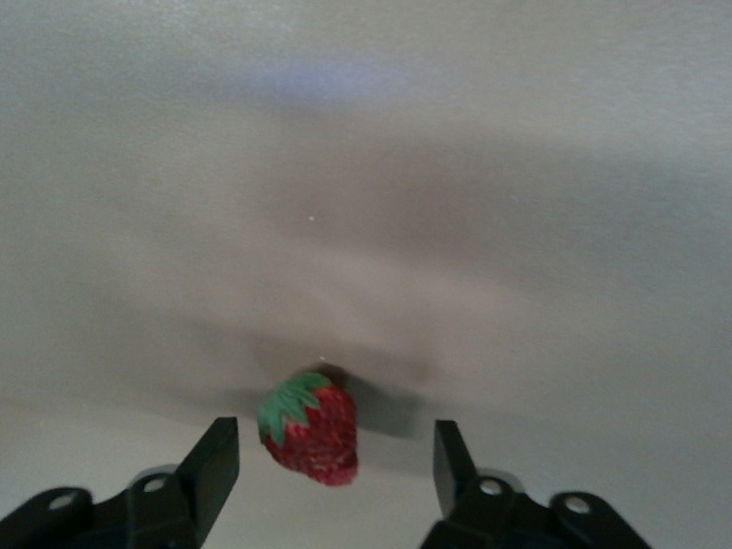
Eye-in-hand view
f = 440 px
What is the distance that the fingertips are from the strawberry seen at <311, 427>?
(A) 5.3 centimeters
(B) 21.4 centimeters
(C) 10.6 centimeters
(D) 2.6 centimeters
(D)
